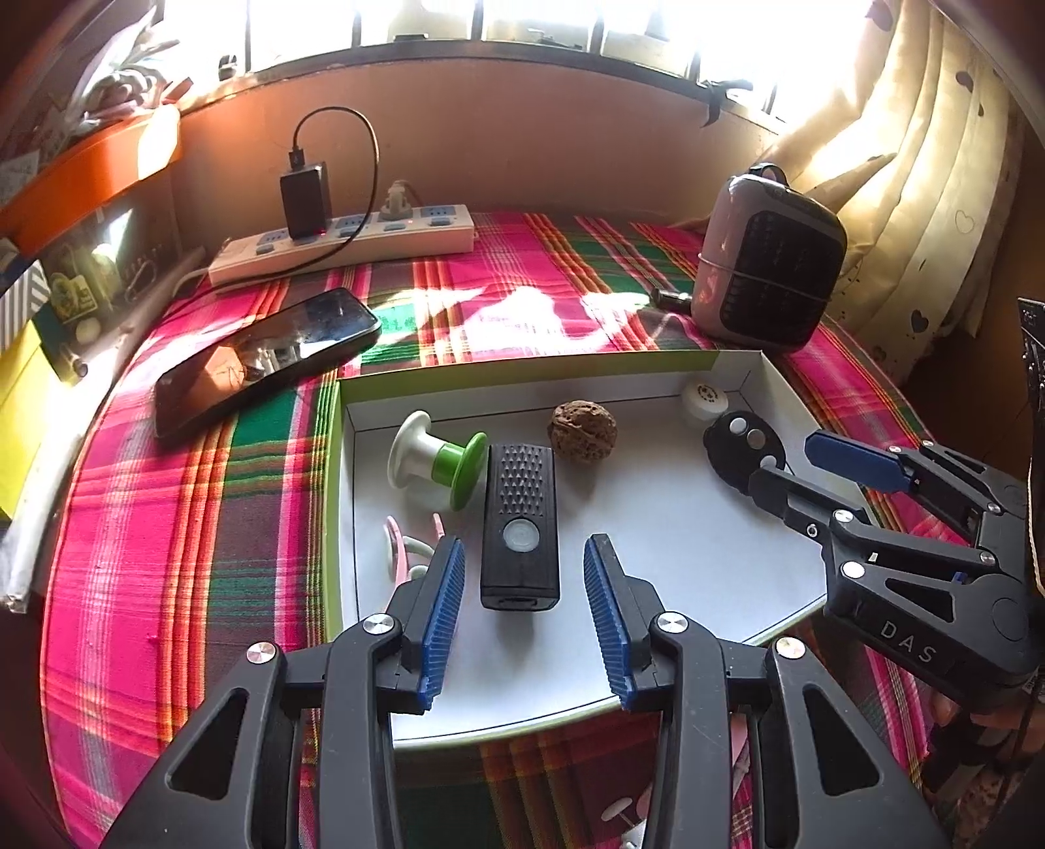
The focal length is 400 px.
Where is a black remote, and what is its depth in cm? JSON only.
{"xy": [520, 531], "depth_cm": 14.1}
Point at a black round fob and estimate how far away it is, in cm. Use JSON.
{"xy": [742, 446], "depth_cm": 18.5}
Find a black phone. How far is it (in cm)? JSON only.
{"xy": [317, 334], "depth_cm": 22.3}
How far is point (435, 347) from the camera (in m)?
0.24
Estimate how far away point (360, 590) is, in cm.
13.9
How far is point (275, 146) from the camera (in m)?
0.31
